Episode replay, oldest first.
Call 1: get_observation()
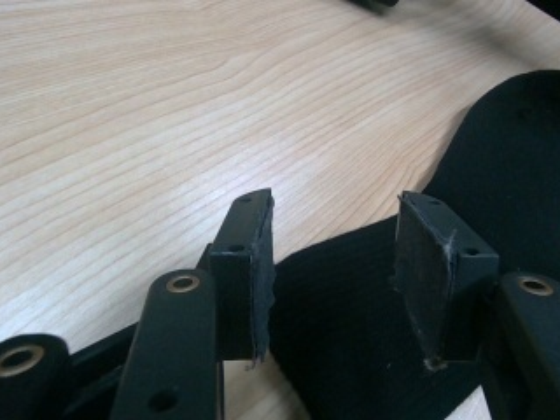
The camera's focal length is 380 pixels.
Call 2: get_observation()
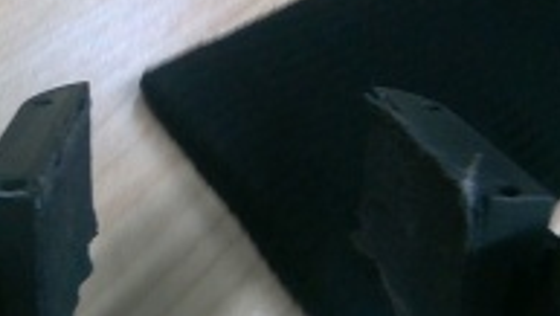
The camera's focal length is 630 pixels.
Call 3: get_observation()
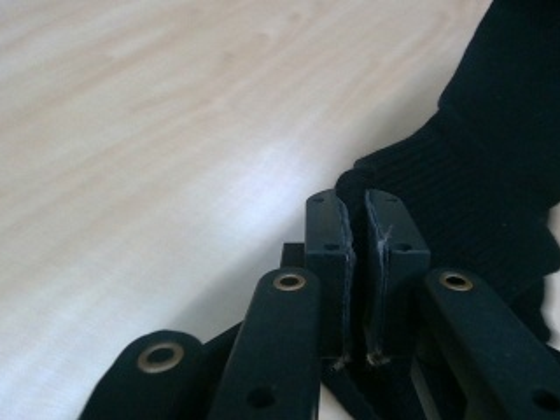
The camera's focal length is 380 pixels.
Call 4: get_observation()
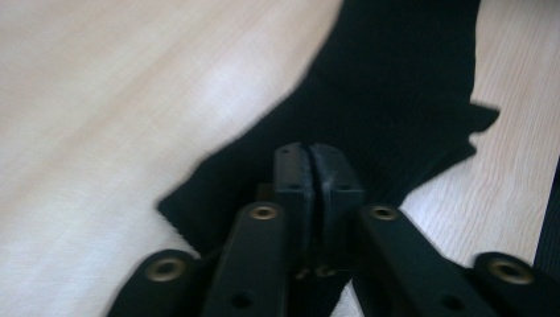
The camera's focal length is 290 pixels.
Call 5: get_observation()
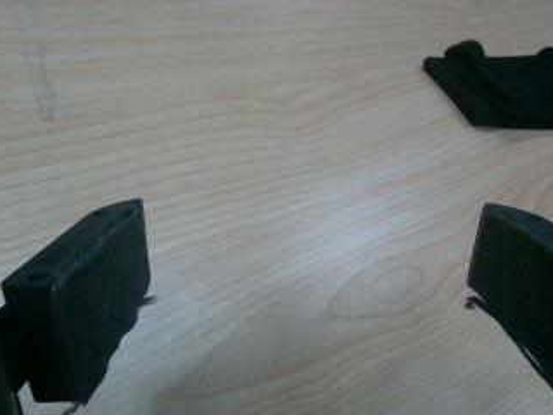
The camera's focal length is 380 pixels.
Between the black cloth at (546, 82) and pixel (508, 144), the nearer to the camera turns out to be pixel (508, 144).
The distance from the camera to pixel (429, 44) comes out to 29.4 centimetres.
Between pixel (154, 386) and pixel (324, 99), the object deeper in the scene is pixel (324, 99).
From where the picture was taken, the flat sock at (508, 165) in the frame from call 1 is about 20.1 centimetres away.
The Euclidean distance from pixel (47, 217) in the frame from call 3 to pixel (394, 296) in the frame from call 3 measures 22.5 centimetres.
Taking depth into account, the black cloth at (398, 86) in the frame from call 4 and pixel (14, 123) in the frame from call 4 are 19.1 centimetres apart.
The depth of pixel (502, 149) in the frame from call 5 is 21.3 centimetres.
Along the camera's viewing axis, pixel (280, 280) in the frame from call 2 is 12.9 centimetres out.
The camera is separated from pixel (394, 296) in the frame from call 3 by 7.7 centimetres.
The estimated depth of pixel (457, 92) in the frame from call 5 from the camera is 23.9 centimetres.
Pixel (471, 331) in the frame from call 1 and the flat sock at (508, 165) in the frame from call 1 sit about 16.3 centimetres from each other.
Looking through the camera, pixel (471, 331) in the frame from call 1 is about 7.3 centimetres away.
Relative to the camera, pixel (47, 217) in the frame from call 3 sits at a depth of 23.5 centimetres.
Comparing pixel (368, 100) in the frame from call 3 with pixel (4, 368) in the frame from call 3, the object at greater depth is pixel (368, 100) in the frame from call 3.
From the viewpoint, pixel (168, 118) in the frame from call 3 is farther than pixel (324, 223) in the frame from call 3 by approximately 19.3 centimetres.
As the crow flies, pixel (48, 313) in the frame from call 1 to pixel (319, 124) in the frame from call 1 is 14.5 centimetres.
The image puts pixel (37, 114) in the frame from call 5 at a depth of 17.4 centimetres.
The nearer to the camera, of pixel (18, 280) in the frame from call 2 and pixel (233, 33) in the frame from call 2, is pixel (18, 280) in the frame from call 2.
